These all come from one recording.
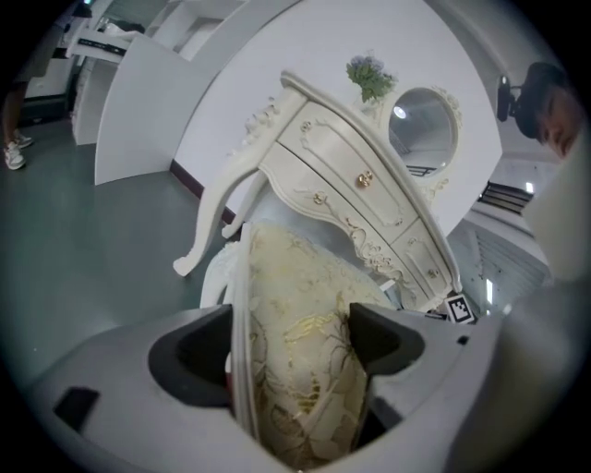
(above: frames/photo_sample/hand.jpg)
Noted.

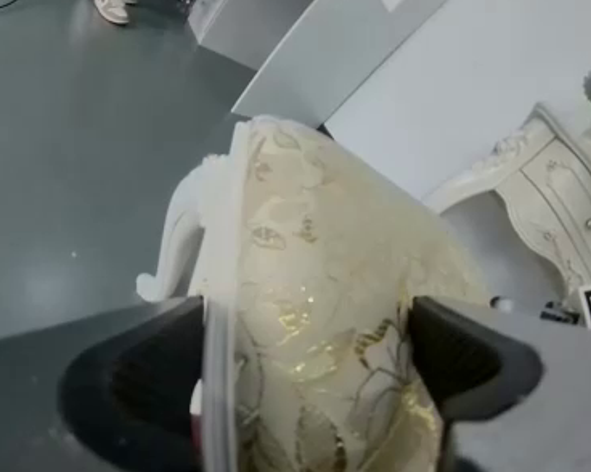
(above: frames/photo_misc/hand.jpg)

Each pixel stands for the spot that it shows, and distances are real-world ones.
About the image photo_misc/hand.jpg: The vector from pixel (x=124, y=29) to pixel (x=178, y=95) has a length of 48 cm.
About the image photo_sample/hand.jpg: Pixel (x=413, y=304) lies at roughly 42 cm from the camera.
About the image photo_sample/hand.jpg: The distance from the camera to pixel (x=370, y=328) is 8 cm.
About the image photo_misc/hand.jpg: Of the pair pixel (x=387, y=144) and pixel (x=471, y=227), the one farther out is pixel (x=387, y=144).
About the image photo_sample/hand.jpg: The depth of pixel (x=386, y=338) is 6 cm.
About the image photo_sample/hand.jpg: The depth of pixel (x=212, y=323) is 7 cm.
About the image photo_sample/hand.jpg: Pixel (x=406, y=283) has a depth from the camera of 39 cm.
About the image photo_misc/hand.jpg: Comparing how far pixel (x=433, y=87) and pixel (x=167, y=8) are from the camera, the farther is pixel (x=167, y=8).
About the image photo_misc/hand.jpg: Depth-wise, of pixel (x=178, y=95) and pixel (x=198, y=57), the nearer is pixel (x=178, y=95).
